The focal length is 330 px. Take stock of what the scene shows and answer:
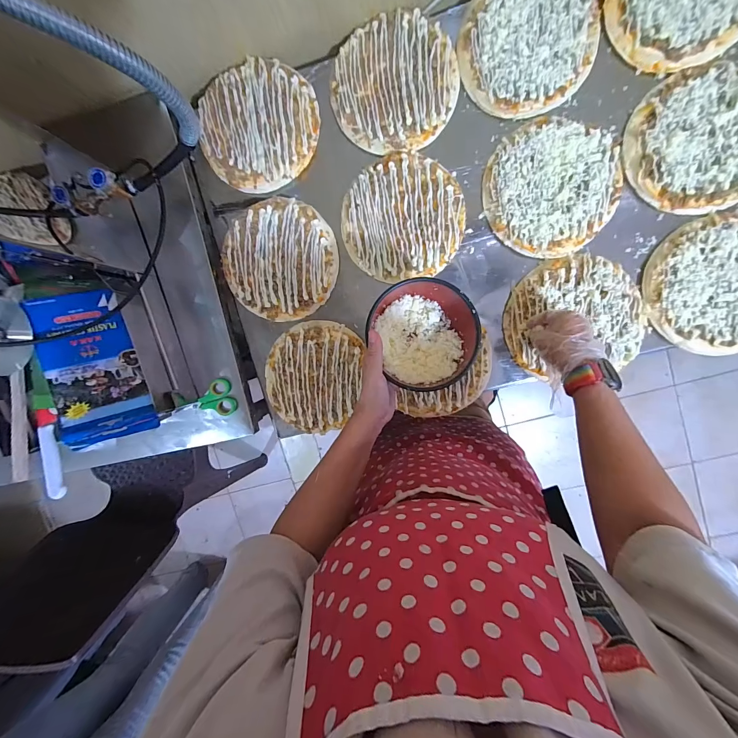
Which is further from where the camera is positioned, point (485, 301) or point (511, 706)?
point (485, 301)

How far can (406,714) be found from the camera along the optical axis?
0.145 m

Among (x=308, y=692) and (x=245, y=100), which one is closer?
(x=308, y=692)

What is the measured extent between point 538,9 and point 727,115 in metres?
0.311

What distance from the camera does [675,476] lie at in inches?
51.26

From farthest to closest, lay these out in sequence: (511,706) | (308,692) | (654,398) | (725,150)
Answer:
(654,398)
(725,150)
(308,692)
(511,706)

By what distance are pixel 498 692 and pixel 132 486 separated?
1239 millimetres

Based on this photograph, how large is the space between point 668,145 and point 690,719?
655 mm

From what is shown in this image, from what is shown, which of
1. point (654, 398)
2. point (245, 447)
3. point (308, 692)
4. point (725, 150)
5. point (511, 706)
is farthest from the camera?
point (245, 447)

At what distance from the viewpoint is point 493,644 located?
0.576ft

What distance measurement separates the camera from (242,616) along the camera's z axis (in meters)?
0.250

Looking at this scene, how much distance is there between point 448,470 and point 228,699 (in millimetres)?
300

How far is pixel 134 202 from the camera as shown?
57.3cm

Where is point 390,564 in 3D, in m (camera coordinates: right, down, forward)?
(0.016, 0.141, 0.236)

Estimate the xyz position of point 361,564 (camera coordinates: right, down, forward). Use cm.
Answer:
(-0.5, 14.8, 24.7)

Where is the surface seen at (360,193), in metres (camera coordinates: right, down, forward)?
(-0.014, -0.286, 0.533)

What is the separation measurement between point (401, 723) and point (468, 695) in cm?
3.3

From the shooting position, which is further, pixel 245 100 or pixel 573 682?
pixel 245 100

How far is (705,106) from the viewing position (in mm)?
469

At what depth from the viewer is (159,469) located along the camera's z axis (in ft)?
3.417

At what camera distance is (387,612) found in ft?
0.649

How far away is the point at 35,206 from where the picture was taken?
0.553 metres

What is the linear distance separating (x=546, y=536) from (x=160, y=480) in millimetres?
1163
